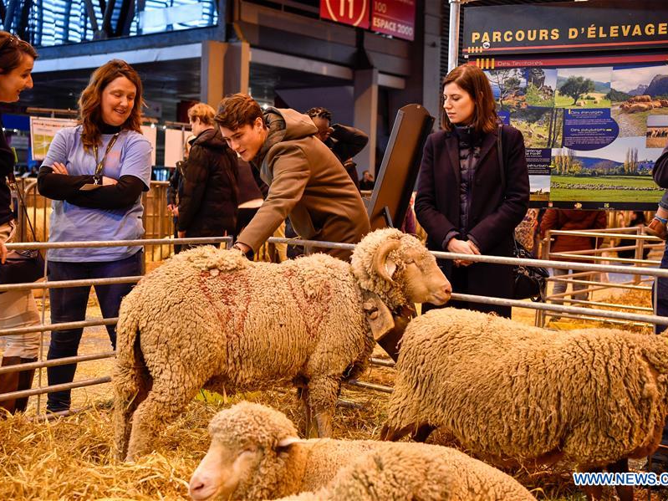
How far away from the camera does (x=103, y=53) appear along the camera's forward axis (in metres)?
15.0

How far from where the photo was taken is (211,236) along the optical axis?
532cm

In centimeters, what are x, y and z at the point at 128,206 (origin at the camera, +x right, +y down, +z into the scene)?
(-106, -23, 351)

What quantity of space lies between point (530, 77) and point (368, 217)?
1.85 metres

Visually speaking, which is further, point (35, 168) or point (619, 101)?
point (35, 168)

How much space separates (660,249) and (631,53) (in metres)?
11.6

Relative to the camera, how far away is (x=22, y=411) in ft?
11.4

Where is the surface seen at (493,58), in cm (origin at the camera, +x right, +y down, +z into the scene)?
(109, -131, 469)

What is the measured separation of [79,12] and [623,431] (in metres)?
16.0

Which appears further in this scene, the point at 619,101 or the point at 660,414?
the point at 619,101

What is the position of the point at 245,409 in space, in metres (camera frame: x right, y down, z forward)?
(-0.24, 0.44, 1.88)

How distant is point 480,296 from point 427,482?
1.63 m

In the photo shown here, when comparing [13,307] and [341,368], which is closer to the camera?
[341,368]

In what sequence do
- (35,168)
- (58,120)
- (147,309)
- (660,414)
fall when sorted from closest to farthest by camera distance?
1. (660,414)
2. (147,309)
3. (58,120)
4. (35,168)

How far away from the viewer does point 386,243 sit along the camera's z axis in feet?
9.11

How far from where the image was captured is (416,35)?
61.9ft

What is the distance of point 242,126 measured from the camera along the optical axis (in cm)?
310

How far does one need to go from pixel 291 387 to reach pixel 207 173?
2.11m

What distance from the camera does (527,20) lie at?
4.59 metres

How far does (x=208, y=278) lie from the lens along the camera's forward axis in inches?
105

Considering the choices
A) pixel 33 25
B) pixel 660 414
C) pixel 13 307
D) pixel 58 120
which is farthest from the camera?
pixel 33 25

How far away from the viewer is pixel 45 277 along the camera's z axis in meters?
3.39

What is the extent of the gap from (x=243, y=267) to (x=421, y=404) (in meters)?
0.89
